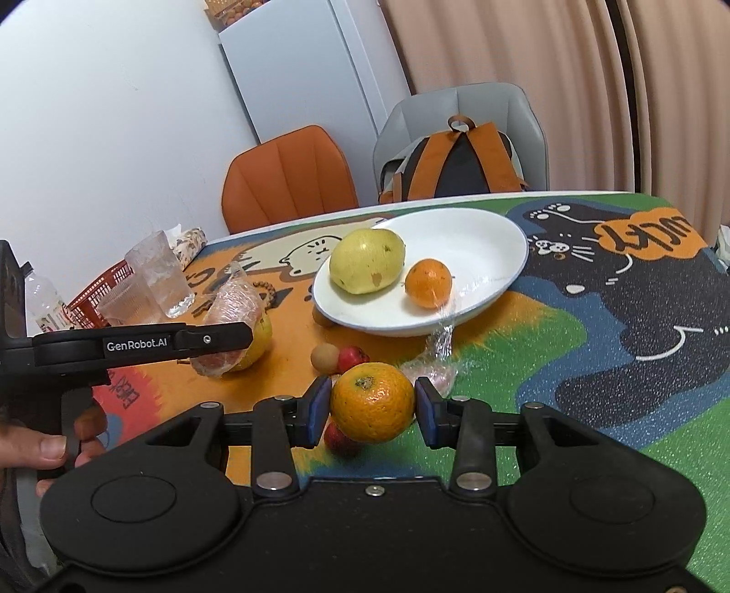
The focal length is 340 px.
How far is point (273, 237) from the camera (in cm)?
61.7
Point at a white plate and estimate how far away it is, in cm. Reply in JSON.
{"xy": [482, 247], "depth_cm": 33.4}
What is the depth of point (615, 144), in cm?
109.2
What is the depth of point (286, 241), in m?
0.577
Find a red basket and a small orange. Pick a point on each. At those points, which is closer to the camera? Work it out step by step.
Red basket: pixel (85, 315), depth ~ 51.1 cm
Small orange: pixel (429, 278), depth ~ 28.0 cm
Depths: 28.0 < 51.1
Closer to the camera: small orange
